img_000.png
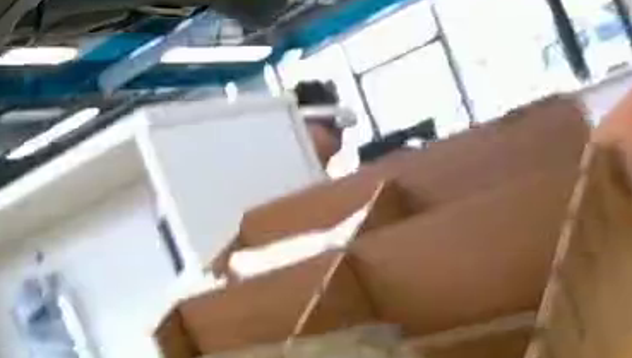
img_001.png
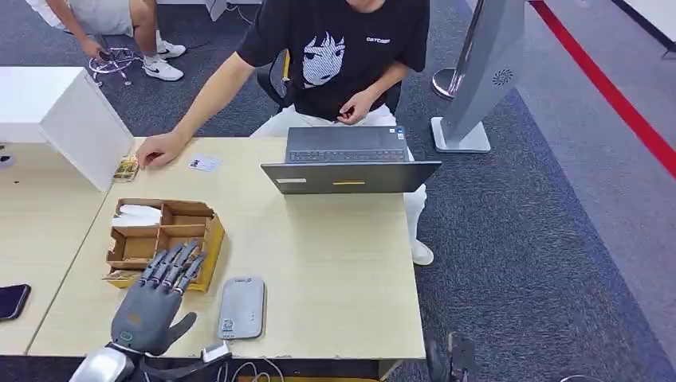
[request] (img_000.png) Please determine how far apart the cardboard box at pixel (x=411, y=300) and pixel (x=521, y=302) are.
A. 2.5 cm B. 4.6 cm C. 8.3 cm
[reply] B.
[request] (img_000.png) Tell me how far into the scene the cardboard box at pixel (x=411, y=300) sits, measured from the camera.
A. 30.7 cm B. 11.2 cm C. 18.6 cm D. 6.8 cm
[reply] A.
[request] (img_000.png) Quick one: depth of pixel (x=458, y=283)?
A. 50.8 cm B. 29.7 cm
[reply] B.
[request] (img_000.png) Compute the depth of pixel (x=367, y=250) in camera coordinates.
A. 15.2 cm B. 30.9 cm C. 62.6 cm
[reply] B.
